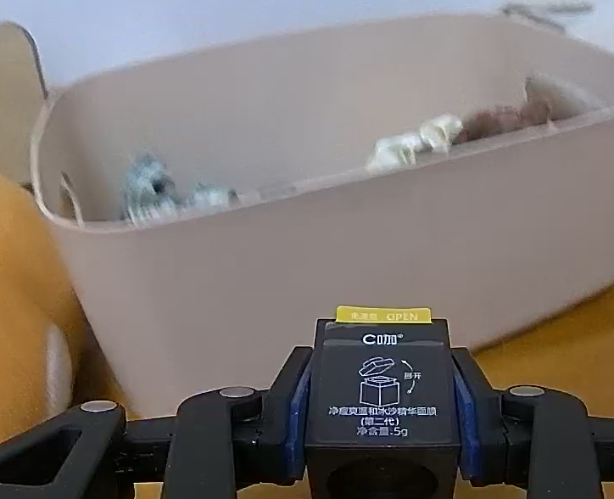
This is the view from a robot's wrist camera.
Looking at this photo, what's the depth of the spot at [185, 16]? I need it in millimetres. 519 mm.
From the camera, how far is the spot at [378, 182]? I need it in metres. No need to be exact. 0.21 m.
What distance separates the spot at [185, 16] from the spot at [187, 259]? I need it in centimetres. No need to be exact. 38 cm.
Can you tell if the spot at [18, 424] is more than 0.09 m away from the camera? Yes.
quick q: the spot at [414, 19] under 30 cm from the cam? No.
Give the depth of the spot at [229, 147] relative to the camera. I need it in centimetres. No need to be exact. 40 cm.
